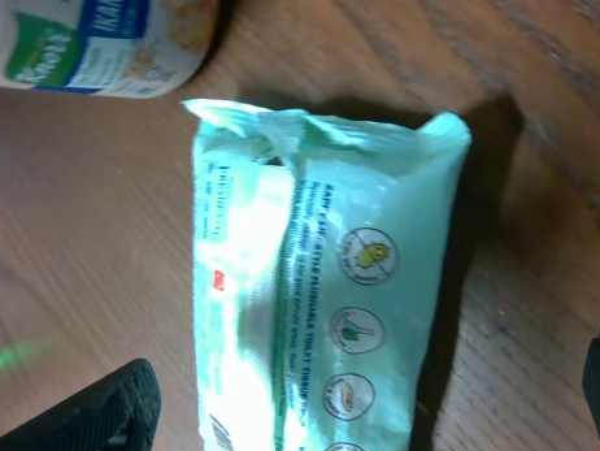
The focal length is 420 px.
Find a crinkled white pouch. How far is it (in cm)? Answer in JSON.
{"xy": [321, 228], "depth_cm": 9.1}
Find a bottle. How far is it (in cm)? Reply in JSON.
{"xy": [101, 47], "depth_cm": 10.6}
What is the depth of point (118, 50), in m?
0.110
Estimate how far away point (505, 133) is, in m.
0.096
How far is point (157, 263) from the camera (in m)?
0.164
